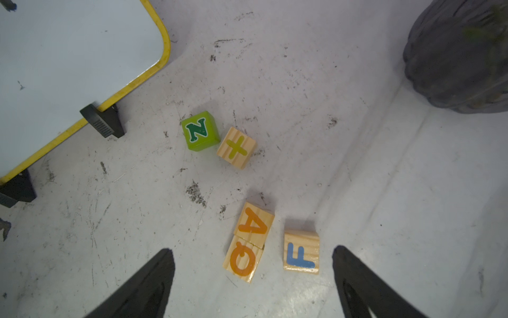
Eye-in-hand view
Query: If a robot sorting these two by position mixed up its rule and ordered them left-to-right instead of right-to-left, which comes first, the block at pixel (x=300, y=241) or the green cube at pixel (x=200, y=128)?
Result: the green cube
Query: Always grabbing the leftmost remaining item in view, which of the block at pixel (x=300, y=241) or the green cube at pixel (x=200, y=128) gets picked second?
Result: the block
